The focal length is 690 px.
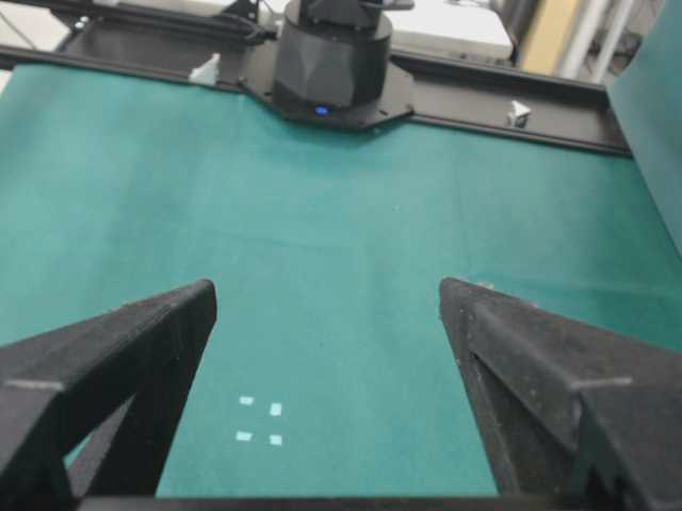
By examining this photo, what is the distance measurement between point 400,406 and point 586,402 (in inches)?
15.82

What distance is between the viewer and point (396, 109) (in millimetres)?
733

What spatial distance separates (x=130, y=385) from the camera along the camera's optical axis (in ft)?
0.361

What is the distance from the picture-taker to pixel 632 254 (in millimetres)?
657

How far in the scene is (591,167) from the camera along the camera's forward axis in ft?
2.492

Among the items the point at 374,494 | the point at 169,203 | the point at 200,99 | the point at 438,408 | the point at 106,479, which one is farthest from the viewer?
the point at 200,99

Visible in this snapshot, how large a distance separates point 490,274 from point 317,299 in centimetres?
16.2

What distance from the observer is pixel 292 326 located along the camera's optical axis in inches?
20.13

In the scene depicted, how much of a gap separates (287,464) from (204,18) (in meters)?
0.589

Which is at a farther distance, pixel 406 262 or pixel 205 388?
pixel 406 262

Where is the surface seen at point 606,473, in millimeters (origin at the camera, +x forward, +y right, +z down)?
(79, 31, 24)

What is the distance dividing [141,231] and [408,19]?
616mm

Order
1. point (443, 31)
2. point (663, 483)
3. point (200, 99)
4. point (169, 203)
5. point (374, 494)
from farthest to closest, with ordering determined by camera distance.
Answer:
point (443, 31), point (200, 99), point (169, 203), point (374, 494), point (663, 483)

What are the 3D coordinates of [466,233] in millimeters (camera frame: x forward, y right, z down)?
(634, 119, -30)

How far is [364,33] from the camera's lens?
701 mm

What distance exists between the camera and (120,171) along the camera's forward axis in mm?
604

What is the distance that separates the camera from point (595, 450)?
0.267 feet

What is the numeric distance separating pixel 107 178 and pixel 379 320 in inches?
10.45

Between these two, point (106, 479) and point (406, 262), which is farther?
point (406, 262)

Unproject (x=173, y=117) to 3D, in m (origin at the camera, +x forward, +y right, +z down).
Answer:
(0.683, -0.160, -0.147)

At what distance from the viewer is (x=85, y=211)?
55.8 centimetres

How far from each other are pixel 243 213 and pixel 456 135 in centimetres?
28.2
